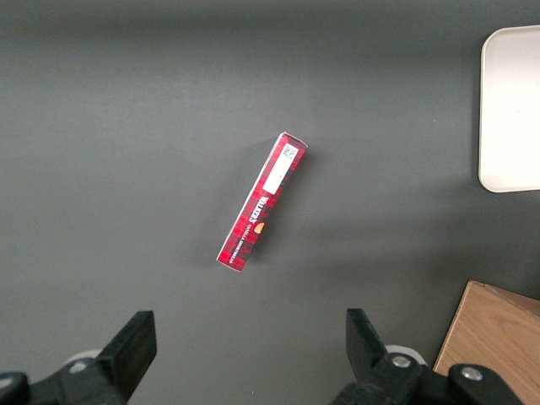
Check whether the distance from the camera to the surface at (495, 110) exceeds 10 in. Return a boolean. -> True
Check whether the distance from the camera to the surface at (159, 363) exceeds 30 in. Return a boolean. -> False
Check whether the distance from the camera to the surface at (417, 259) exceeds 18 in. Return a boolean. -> True
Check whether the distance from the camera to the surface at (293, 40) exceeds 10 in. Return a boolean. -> True
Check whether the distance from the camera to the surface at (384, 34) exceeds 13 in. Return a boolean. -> True
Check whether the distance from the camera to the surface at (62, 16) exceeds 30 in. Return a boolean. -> False
